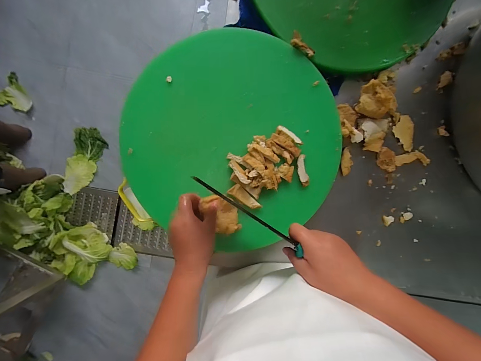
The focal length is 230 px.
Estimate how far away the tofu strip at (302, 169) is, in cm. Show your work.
Endpoints: (299, 155), (305, 186)
Physical size ~ 6.0 cm
Apparent size = sqrt((305 - 299)**2 + (186 - 155)**2) = 32 px
Depth = focal length * physical size / apparent size = 230 * 6.0 / 32 = 43.1 cm
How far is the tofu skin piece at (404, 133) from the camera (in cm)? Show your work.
Endpoints: (407, 115), (404, 150)
Physical size ~ 7.4 cm
Apparent size = sqrt((407 - 404)**2 + (150 - 115)**2) = 35 px
Depth = focal length * physical size / apparent size = 230 * 7.4 / 35 = 48.6 cm
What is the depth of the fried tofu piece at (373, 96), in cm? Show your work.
Endpoints: (354, 107), (396, 107)
Physical size ~ 8.2 cm
Apparent size = 396 - 354 = 42 px
Depth = focal length * physical size / apparent size = 230 * 8.2 / 42 = 44.9 cm
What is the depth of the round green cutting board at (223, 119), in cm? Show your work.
Endpoints: (230, 28), (230, 251)
Physical size ~ 42.5 cm
Apparent size = 251 - 28 = 223 px
Depth = focal length * physical size / apparent size = 230 * 42.5 / 223 = 43.8 cm
